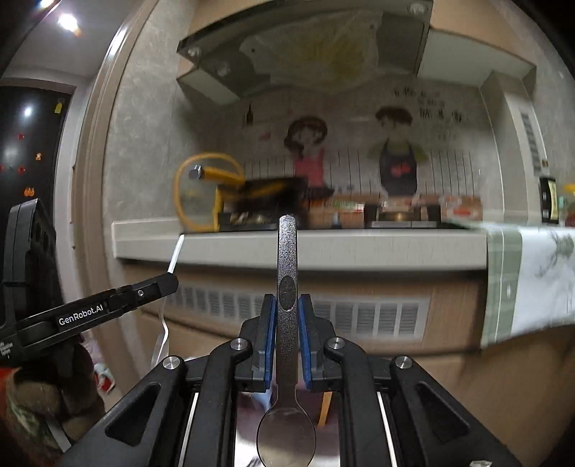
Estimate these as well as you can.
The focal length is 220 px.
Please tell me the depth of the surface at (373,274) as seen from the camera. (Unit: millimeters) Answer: The distance between the lens and the surface at (373,274) is 328 mm.
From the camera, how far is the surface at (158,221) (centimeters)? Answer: The distance from the camera to the surface at (158,221) is 69.1 cm.
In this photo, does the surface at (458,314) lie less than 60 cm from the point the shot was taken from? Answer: yes
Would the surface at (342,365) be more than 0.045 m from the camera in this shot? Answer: yes
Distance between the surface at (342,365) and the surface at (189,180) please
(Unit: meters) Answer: Straight-line distance, the surface at (342,365) to the surface at (189,180): 0.857 m.
